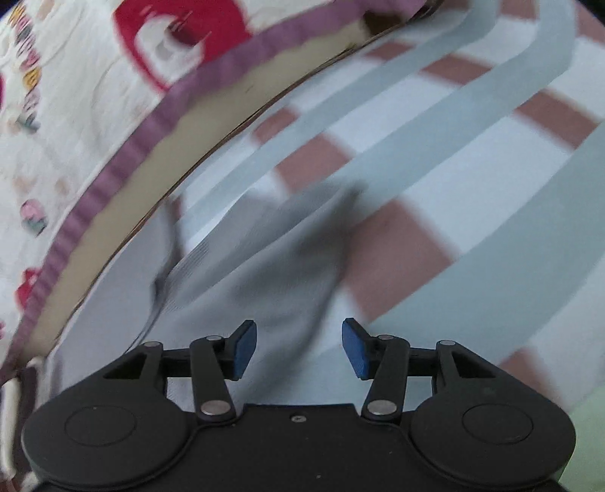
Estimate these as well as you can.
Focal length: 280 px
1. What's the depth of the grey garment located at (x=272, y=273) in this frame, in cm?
~22.4 centimeters.
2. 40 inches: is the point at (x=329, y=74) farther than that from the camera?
No.
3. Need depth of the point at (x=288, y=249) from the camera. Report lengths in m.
~0.222 meters.
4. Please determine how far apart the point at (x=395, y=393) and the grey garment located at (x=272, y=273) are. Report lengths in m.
~0.170 meters.
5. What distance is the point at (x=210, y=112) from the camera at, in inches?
~15.5 inches.
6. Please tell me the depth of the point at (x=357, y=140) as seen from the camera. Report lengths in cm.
~29.0 centimeters.
